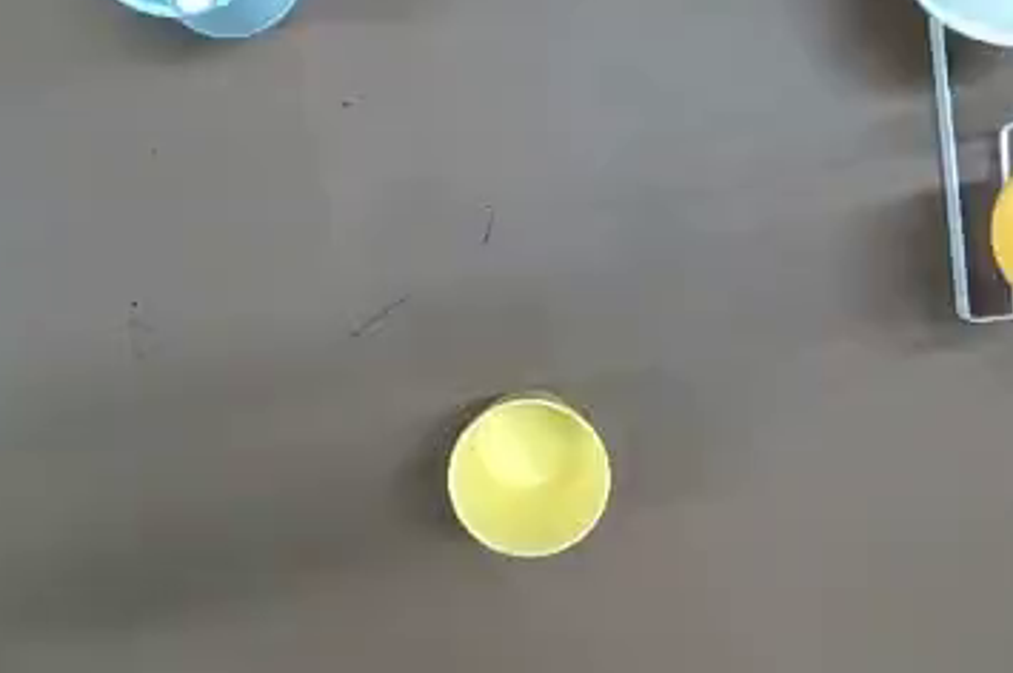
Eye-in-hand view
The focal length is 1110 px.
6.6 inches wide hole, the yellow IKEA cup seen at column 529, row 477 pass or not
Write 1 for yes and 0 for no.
1
